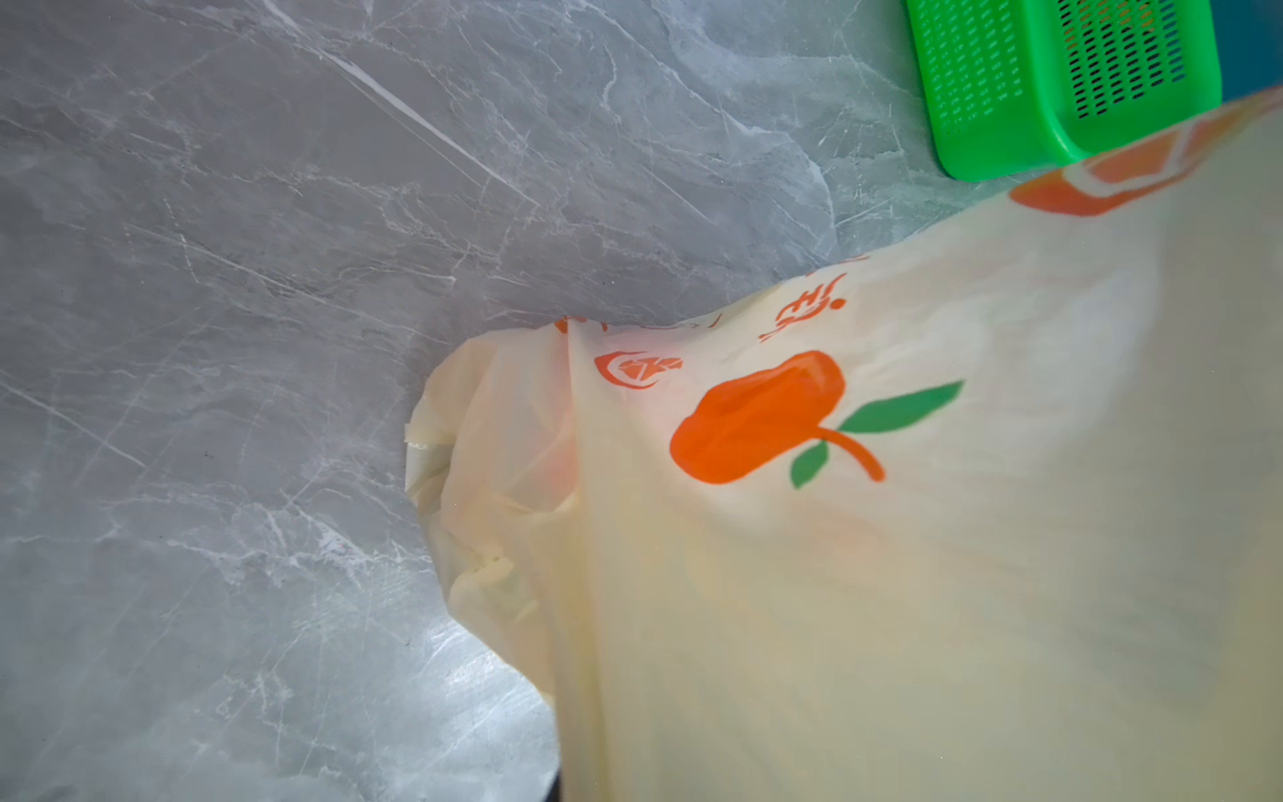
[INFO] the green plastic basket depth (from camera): 33 centimetres
